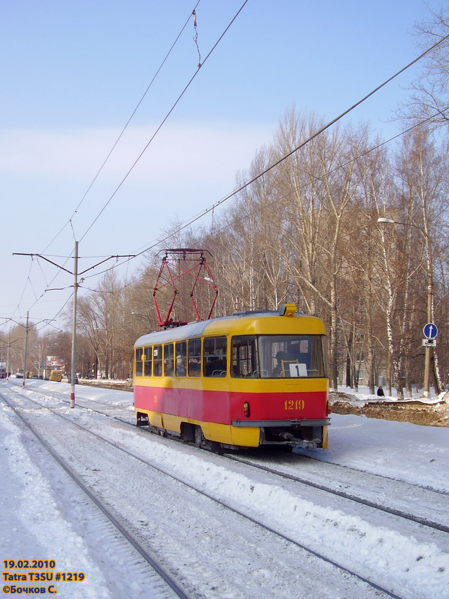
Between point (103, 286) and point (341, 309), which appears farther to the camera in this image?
point (103, 286)

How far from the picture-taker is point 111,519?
7.00 meters

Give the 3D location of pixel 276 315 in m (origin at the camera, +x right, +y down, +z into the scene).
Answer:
(0.98, 0.30, 11.16)

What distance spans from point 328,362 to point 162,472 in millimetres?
3847

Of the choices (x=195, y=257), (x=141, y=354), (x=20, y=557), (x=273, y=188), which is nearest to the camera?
(x=20, y=557)

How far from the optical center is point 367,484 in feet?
29.3

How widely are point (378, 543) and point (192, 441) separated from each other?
8.37m

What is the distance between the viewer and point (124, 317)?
68125 millimetres

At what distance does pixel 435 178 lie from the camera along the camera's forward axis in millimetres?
31125

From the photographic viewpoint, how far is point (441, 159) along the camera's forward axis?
1225 inches

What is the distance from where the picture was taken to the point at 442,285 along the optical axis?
124 feet

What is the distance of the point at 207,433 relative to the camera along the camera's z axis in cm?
1208

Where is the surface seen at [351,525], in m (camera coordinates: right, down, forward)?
(1.36, 2.43, 6.34)

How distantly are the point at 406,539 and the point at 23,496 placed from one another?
16.3 ft

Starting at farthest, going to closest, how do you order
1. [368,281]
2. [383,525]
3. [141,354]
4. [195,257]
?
[195,257]
[368,281]
[141,354]
[383,525]

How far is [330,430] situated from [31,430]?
872 cm

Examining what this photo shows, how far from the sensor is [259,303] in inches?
1684

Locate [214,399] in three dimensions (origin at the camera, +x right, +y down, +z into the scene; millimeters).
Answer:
(-190, 1980, 11625)

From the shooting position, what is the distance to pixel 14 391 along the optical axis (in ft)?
163

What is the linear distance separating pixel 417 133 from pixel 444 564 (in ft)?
96.4

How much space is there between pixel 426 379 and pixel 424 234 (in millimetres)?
6364

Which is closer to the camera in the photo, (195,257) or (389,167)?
(389,167)

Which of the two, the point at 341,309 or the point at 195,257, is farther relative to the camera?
the point at 195,257
